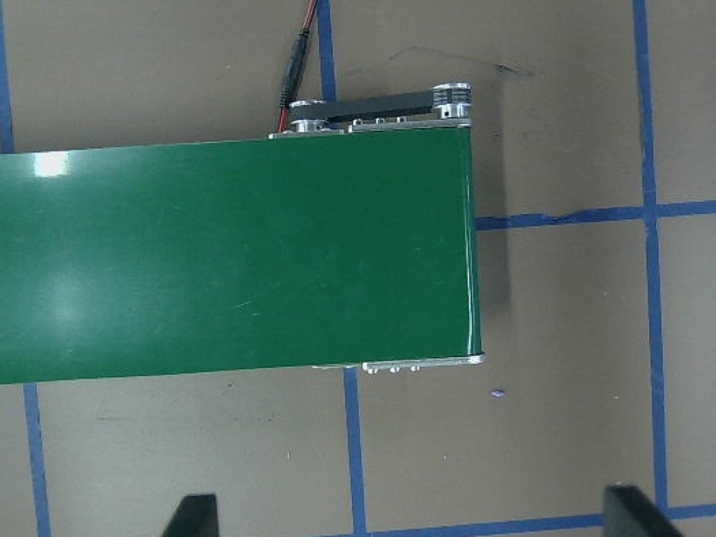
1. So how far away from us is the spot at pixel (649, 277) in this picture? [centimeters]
48.0 cm.
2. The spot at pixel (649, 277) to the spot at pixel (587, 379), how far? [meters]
0.092 m.
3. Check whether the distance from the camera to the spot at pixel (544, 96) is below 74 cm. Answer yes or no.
Yes.
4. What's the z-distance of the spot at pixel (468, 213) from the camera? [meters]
0.407 m.
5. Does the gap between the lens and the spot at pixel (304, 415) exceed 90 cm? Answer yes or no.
No.
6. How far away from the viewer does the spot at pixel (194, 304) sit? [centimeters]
40.8 cm.
